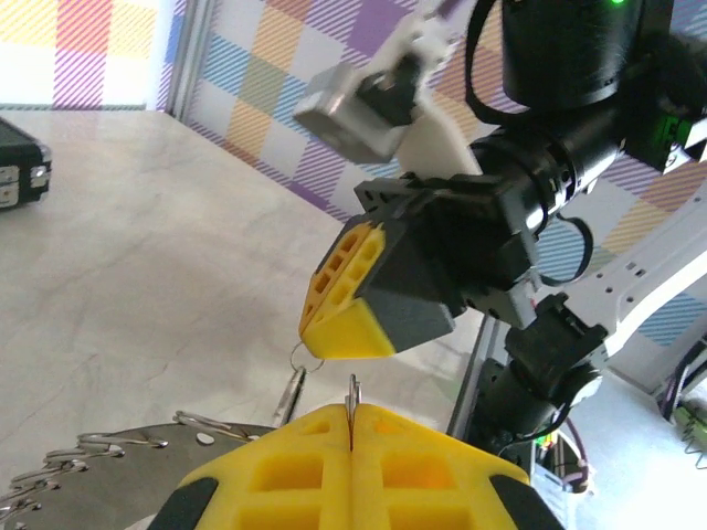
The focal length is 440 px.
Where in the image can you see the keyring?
(301,356)

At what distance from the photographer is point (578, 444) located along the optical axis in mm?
494

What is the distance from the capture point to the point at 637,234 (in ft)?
2.14

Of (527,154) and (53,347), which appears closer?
(527,154)

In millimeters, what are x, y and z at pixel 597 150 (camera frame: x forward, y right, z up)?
(219, 127, 59)

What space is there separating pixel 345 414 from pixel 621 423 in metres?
0.65

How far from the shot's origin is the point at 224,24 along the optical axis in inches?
32.47

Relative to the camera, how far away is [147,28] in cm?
76.0

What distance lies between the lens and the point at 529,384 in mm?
421

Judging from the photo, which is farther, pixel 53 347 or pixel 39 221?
pixel 39 221

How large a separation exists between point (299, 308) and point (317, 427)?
425 mm

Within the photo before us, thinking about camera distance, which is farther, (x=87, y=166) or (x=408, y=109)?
(x=87, y=166)

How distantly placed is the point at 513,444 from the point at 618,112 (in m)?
0.35

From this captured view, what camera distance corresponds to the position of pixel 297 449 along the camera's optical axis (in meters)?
0.07

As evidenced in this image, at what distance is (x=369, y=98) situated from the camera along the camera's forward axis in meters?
0.17

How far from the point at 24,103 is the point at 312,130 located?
26.51 inches

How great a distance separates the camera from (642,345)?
0.69m

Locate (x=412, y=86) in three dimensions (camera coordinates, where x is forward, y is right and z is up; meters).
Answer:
(0.170, 0.026, 0.071)
